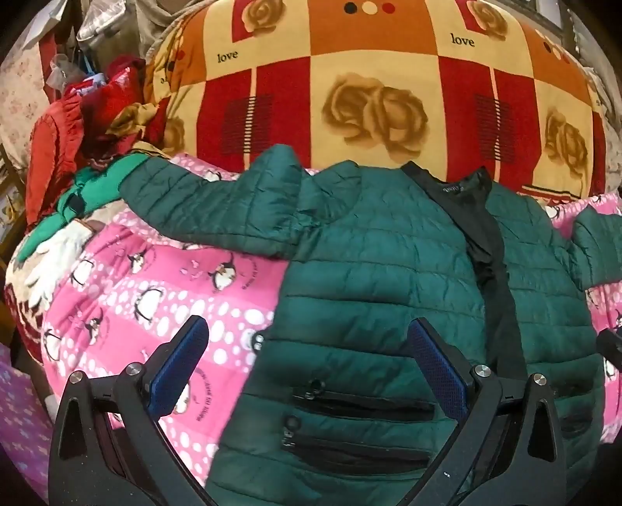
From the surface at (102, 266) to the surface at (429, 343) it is 43.2 cm.
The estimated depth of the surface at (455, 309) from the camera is 19.7 cm.
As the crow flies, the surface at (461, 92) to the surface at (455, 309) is 42.1 cm.
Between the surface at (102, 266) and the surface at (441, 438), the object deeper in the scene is the surface at (102, 266).
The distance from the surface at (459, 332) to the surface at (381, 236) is 13.7 cm.
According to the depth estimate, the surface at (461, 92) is 31.6 cm from the camera.
